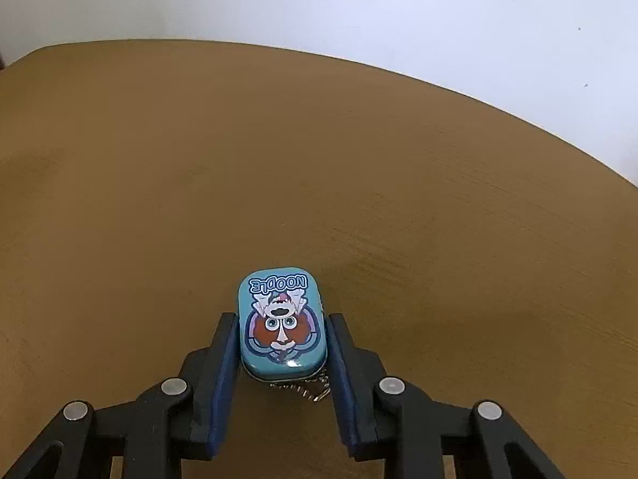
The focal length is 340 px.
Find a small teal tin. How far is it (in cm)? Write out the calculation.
Position in the image: (281, 321)
Edges: (239, 329), (323, 320)
Apparent size = √((323 - 239)² + (329 - 320)²) = 84 px
Real size ≈ 2.5 cm
Depth = focal length · real size / apparent size = 340 · 2.5 / 84 = 10.1 cm
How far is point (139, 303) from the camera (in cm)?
12.5
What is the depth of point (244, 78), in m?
0.23
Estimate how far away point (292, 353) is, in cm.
9.0
